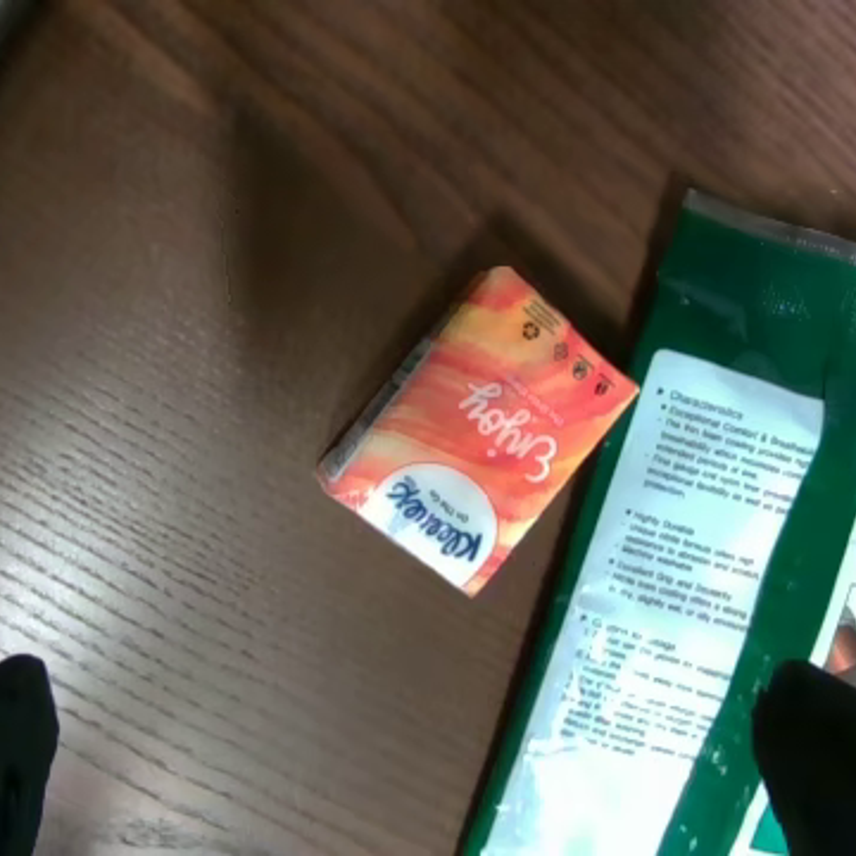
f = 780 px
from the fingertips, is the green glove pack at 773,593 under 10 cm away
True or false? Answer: false
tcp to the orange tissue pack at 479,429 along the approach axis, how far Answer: 11.1 cm in the pointing direction.
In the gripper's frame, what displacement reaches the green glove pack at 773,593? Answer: In the tool frame, the offset from the fingertips to the green glove pack at 773,593 is 10.9 cm to the right, 6.8 cm down and 10.7 cm forward.
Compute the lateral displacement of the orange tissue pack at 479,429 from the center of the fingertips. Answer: Roughly 2.2 cm to the right for the orange tissue pack at 479,429.
